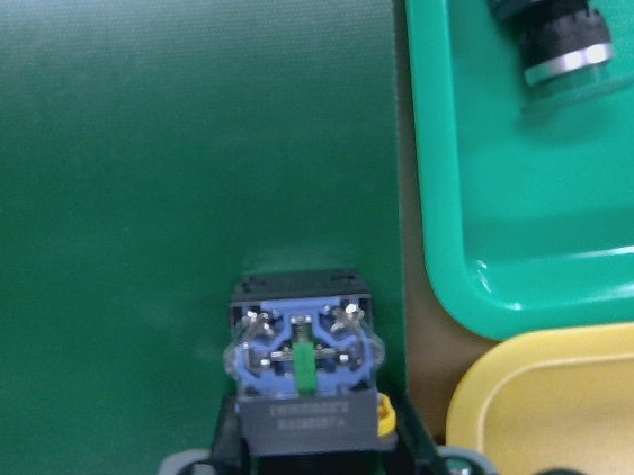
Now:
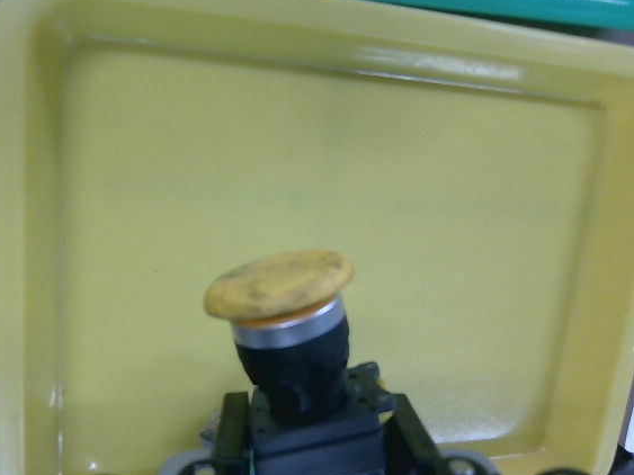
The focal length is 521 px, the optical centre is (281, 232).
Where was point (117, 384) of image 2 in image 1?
out of view
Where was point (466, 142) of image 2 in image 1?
out of view
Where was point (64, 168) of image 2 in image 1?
out of view
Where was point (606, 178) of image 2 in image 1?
out of view
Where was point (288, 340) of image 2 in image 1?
out of view
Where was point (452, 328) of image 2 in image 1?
out of view
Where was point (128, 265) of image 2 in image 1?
out of view
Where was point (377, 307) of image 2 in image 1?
out of view
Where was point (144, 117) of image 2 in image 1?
[550, 421]
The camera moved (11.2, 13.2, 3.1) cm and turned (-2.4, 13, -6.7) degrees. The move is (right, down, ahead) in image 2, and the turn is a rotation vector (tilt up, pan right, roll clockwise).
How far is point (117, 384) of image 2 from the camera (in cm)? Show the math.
Same point in image 1: out of view, so can't triangulate
Estimated depth ≈ 24.2 cm
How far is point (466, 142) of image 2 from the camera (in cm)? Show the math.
Same point in image 1: out of view, so can't triangulate
Estimated depth ≈ 26.3 cm
